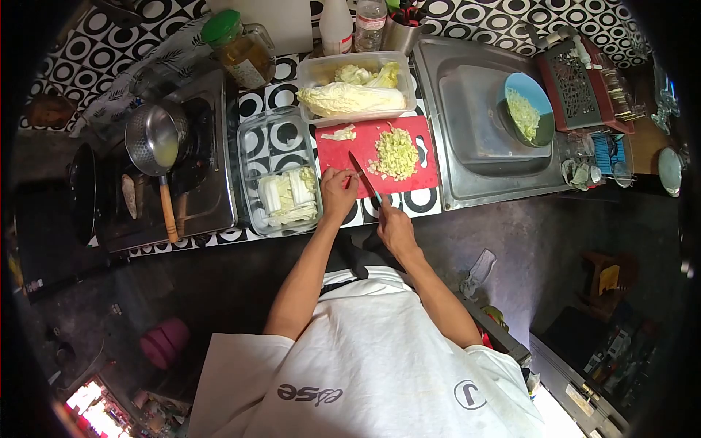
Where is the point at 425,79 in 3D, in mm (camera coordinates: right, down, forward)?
(191, -364, 475)

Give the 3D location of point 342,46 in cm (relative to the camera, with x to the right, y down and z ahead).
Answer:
(-2.1, -39.9, 40.4)

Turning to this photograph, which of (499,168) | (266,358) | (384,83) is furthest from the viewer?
(499,168)

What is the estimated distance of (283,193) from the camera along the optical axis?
19.53 inches

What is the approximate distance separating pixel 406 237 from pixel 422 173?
0.595 feet

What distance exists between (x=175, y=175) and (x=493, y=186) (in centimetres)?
79.6

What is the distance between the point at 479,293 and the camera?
1.430 m

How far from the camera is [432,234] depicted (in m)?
1.385

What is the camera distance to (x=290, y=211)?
0.512 meters

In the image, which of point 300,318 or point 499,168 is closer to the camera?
point 300,318

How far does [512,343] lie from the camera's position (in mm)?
730

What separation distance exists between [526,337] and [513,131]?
217.4 cm

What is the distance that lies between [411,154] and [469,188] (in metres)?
0.181

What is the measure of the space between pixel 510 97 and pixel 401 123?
0.333 meters

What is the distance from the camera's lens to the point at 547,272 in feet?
4.711

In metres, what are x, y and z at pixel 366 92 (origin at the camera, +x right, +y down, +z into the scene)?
(0.030, -0.246, 0.385)

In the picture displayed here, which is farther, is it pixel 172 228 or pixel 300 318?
pixel 172 228

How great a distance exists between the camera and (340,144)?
0.511 metres

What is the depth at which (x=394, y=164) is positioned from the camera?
0.504 meters

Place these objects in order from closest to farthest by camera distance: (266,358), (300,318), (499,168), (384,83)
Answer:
(266,358), (300,318), (384,83), (499,168)

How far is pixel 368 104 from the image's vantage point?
0.401 meters

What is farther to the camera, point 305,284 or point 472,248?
point 472,248

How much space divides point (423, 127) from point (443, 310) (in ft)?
1.395
